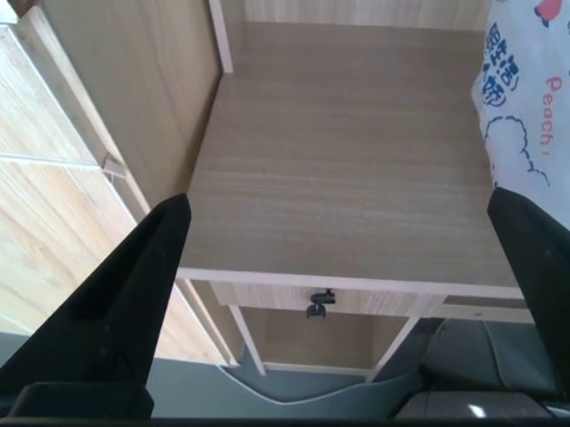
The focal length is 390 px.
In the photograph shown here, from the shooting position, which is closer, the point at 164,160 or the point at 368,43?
the point at 164,160

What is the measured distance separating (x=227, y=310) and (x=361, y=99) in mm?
514

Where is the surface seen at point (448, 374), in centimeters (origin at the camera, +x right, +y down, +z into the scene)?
(43.1, 42.5, 100.4)

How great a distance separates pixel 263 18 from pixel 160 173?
1.230 feet

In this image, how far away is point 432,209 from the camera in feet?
1.491

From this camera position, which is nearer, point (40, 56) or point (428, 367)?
point (40, 56)

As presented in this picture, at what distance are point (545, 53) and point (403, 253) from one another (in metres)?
0.241

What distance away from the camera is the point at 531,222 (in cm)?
10.4

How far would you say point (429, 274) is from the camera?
405 millimetres

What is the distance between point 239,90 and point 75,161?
0.288m

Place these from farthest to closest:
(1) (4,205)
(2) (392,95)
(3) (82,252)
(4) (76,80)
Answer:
1. (2) (392,95)
2. (3) (82,252)
3. (1) (4,205)
4. (4) (76,80)

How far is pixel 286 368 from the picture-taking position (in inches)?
38.76

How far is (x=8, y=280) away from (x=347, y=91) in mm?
610

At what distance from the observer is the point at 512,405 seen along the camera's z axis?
95.8 centimetres

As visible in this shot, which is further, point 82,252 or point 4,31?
point 82,252

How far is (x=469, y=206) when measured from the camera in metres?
0.456

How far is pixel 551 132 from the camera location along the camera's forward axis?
0.364m

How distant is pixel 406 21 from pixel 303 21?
0.575 ft

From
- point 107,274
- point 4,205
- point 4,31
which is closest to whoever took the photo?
point 107,274

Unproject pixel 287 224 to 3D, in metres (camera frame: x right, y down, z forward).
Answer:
(0.004, 0.013, 0.447)

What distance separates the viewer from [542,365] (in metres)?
1.010

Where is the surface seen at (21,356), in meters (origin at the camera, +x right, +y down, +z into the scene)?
(-0.048, 0.026, 0.073)

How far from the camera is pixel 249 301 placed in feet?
1.720
